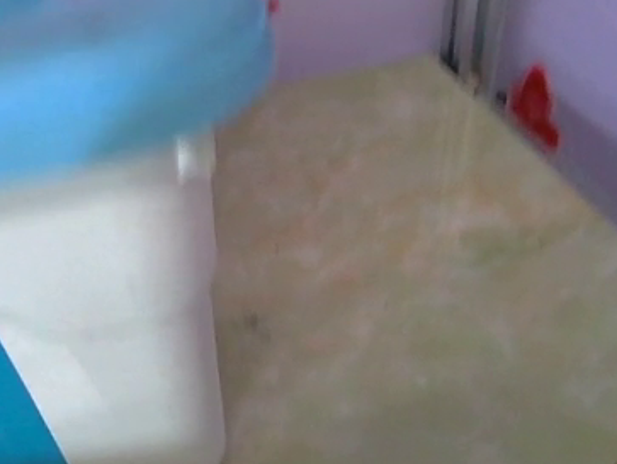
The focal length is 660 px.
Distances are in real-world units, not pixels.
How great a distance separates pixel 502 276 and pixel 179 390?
18.6 cm

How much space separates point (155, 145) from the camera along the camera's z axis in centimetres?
11.4

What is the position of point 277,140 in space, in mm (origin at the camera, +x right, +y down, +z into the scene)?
(-20, -58, 424)

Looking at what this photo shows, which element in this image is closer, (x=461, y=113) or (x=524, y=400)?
(x=524, y=400)

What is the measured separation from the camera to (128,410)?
188 mm

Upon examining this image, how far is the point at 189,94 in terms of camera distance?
11.2 cm

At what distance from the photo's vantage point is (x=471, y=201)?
14.47 inches

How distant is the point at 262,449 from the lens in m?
0.253

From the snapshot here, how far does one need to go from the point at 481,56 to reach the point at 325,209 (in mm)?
224

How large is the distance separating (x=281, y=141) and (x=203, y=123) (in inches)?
12.07

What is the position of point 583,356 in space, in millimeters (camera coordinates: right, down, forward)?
(115, 52, 284)

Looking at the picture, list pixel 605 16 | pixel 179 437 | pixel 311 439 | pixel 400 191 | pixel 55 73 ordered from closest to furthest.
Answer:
pixel 55 73 < pixel 179 437 < pixel 311 439 < pixel 400 191 < pixel 605 16

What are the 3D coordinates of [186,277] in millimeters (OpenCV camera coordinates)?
(-30, 11, 162)

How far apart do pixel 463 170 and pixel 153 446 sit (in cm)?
25.3

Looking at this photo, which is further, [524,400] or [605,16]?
[605,16]

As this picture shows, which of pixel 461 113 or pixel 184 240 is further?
pixel 461 113

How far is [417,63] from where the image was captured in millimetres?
497

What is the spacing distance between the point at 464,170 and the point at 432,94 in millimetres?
91

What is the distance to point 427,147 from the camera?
0.411 metres

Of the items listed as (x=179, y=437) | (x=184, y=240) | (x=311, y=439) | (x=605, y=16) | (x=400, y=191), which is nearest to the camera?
(x=184, y=240)

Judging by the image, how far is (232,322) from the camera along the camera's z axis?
0.999ft

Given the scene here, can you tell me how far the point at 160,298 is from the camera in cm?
15.9

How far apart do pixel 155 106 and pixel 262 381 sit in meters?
0.189
